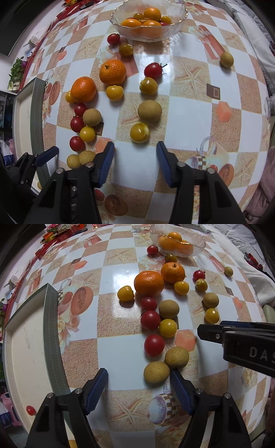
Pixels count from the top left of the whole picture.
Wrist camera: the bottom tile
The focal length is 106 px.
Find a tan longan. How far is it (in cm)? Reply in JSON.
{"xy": [156, 372], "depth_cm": 9.9}
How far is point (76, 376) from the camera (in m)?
0.120
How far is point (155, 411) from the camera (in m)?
0.112
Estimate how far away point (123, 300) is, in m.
0.129
